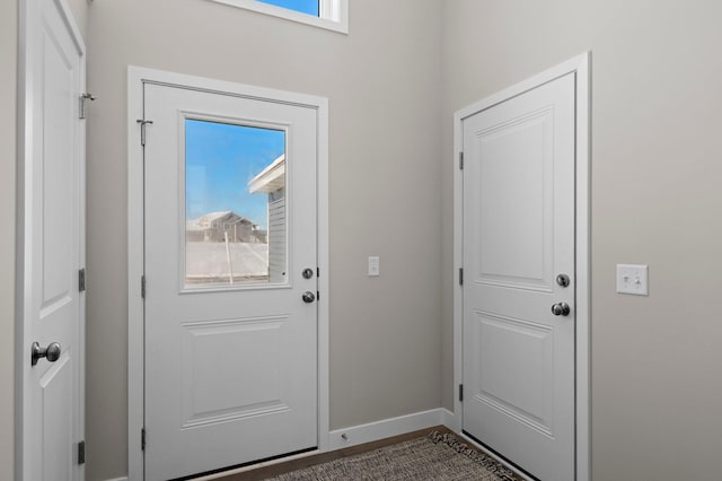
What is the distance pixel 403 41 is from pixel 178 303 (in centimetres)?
206

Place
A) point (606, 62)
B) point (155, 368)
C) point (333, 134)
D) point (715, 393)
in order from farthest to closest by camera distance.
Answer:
point (333, 134) > point (155, 368) > point (606, 62) > point (715, 393)

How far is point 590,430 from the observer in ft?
5.99

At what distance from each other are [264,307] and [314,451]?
890 mm

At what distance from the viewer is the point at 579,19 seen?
6.15ft

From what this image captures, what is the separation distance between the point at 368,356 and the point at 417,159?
129 cm

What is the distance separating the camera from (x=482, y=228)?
247 centimetres

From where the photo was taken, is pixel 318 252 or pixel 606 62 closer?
pixel 606 62

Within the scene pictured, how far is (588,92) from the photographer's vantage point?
1.82 meters

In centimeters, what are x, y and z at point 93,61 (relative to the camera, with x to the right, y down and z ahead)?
(-124, -83, 196)

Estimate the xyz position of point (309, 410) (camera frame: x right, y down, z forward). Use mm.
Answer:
(-296, 979, 2430)

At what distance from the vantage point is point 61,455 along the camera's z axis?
158 centimetres

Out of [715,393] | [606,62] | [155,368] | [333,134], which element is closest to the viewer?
[715,393]

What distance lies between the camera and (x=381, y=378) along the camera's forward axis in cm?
263

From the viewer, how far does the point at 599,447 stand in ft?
5.88

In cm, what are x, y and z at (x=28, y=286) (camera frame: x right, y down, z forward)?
(-92, 13, 116)

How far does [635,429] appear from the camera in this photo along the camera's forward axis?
1.66m

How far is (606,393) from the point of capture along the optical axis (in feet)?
5.80

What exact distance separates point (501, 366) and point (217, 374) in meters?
1.54

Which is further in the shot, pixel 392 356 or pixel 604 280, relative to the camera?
pixel 392 356

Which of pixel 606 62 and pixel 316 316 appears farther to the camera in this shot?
pixel 316 316

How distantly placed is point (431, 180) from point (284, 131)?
100 cm

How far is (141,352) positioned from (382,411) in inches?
56.7
